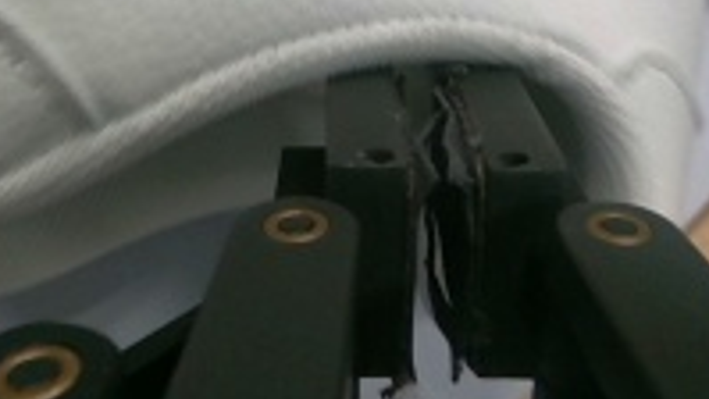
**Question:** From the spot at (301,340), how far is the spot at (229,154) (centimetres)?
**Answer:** 5.1 cm

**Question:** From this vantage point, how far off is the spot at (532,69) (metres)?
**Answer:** 0.099 m

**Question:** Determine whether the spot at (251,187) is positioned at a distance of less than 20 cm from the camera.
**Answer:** yes

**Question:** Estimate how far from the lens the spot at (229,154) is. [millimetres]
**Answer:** 109 mm

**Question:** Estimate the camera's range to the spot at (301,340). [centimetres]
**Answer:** 6.3 cm

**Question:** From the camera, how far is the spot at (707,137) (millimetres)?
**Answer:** 211 mm

